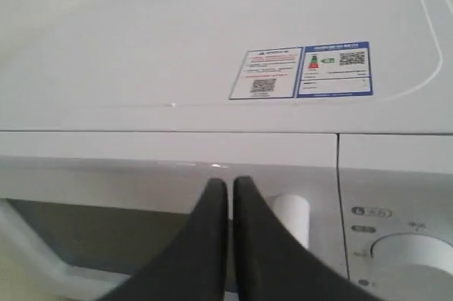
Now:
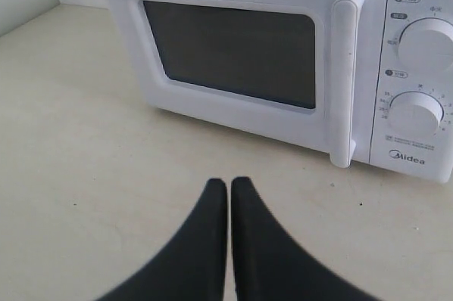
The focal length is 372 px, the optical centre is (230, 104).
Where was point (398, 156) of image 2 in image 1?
out of view
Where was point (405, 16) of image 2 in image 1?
[373, 229]
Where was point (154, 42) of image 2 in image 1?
[34, 235]
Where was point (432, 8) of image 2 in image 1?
[411, 224]
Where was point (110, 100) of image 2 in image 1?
out of view
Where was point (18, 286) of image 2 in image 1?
out of view
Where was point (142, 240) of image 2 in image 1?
out of view
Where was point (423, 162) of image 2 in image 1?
out of view
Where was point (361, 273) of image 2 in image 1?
out of view
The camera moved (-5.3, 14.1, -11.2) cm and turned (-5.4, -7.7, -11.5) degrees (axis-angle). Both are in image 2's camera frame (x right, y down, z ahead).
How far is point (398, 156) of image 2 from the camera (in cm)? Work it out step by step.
In image 1: out of view, so can't triangulate
Depth ~ 40.9 cm
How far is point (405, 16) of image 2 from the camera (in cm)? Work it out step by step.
In image 1: (373, 229)
Lens distortion: small
With the camera's turn undone = (373, 229) rotated by (5.4, 7.7, 11.5) degrees = (402, 229)
Disparity in y = 229 - 16 = 213 px
Pixels from centre = 229 - 104 = 125 px
Depth = (focal length * move down - pixels from centre * move ahead) / disparity = (372 * 14.1 - 125 * (-11.2)) / 213 = (5245.2 - (-1400)) / 213 = 6645.2 / 213 = 31.2 cm
